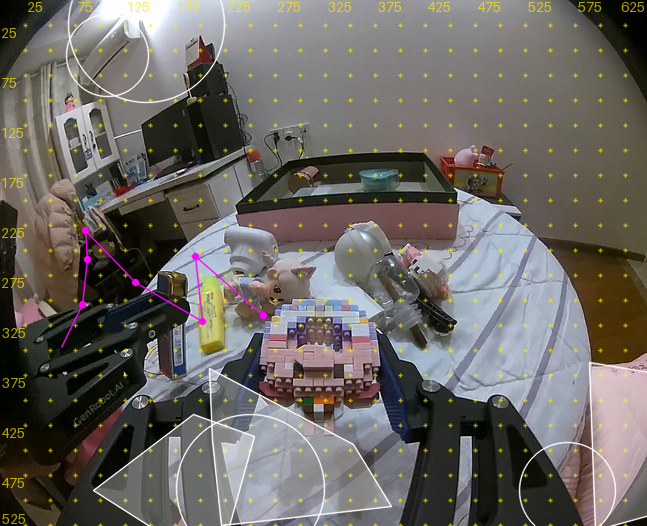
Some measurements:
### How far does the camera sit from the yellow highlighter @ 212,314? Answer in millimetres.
219

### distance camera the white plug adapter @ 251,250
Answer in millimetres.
259

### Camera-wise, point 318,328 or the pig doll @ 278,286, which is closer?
point 318,328

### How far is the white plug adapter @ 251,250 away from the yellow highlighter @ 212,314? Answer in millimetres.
80

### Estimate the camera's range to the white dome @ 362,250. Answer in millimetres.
203

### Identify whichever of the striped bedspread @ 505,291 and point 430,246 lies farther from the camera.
point 430,246

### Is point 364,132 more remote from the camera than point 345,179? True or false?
True

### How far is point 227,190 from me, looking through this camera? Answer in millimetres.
1167

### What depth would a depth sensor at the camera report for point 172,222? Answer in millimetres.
2017

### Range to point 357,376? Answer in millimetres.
88

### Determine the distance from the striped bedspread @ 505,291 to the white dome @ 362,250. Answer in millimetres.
143

